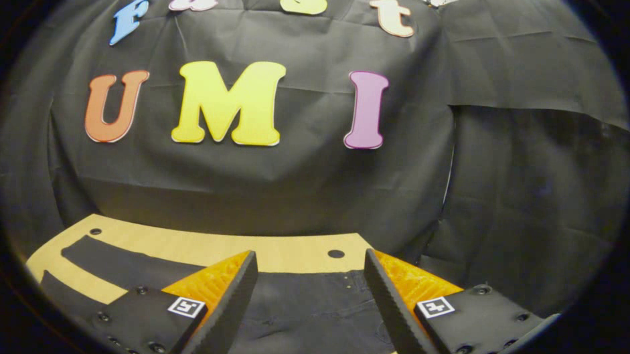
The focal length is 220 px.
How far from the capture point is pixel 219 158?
2.065 ft

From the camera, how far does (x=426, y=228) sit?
904 mm

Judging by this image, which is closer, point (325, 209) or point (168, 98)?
point (168, 98)

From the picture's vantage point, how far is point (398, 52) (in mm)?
692

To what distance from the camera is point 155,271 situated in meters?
0.400

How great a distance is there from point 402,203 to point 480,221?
381mm

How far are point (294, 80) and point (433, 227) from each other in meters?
0.962

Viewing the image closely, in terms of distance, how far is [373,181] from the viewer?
0.807 meters

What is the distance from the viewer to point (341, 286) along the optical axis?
0.459 metres

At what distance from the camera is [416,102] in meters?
0.769

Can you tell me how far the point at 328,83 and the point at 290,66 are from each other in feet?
0.486

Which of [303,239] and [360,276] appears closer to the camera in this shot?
[360,276]

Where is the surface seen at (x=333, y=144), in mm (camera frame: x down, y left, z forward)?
(-123, -64, 716)

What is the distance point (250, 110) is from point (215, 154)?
0.194 meters

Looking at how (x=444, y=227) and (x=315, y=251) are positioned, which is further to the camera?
(x=444, y=227)

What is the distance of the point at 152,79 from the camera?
50.6 cm

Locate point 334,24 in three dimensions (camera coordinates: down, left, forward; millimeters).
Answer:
(-669, -79, 634)

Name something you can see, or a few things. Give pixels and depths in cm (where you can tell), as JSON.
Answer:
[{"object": "legs", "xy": [110, 265]}, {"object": "jeans", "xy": [310, 315], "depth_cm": 35.2}]
